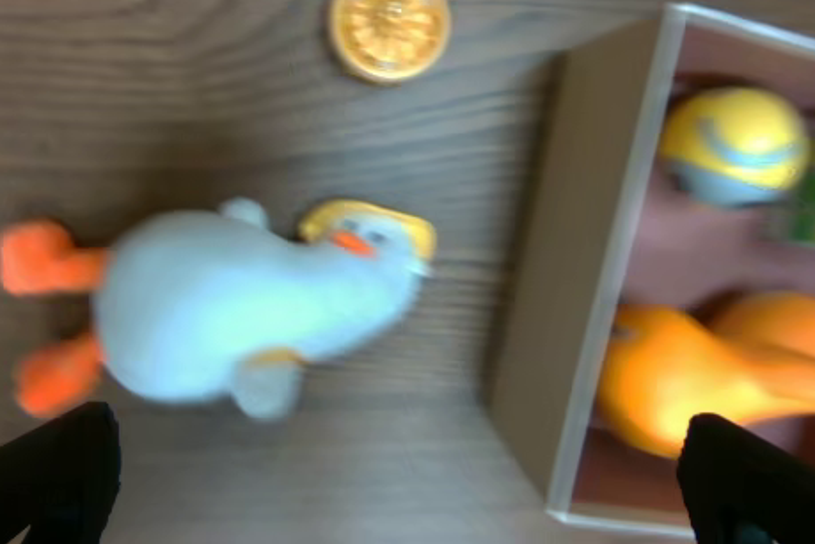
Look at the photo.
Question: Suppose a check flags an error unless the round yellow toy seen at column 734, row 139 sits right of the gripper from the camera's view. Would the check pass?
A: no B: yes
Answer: B: yes

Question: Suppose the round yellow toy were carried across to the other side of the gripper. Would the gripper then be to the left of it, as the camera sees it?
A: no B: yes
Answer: A: no

